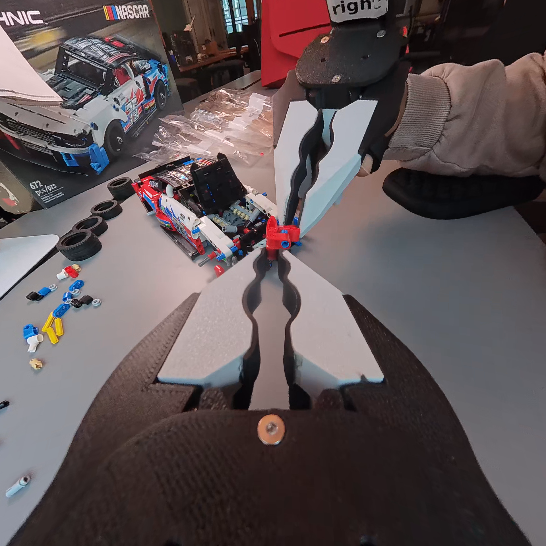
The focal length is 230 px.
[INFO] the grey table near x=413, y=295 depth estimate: 21 centimetres.
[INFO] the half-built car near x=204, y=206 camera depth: 25 centimetres.
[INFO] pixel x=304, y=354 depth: 7 centimetres.
